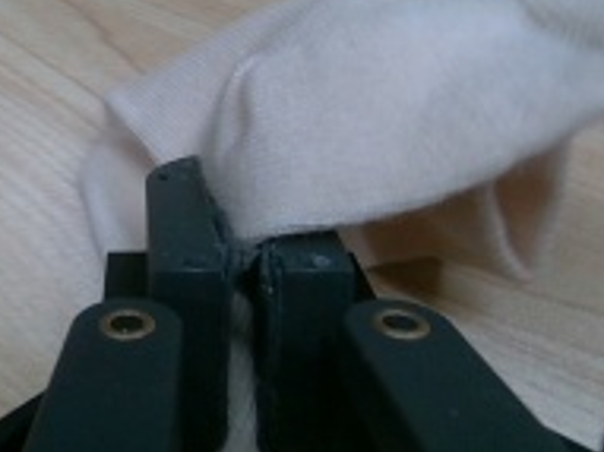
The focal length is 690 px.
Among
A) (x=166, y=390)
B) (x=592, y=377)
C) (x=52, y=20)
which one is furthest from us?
(x=52, y=20)

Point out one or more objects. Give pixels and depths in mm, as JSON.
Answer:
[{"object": "crumpled cream sock", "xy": [415, 99], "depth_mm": 88}]

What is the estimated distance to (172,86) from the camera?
0.357ft

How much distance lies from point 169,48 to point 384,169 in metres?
0.071

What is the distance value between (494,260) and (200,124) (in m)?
0.048

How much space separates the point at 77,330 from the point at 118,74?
0.082m

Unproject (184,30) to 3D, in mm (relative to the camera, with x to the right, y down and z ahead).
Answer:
(-25, -41, 141)

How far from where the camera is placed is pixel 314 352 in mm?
80

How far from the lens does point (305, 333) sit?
0.260ft

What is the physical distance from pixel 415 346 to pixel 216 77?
0.053 meters

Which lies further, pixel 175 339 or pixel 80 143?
pixel 80 143

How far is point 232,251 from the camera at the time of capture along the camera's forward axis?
0.085 meters

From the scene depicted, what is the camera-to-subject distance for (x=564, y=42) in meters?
0.093

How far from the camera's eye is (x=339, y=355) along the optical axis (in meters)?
0.075

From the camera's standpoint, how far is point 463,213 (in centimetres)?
9.6

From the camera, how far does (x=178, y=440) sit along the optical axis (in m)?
0.064

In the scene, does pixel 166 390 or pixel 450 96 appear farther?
pixel 450 96

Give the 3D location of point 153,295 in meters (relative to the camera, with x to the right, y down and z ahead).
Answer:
(-0.017, 0.008, 0.076)
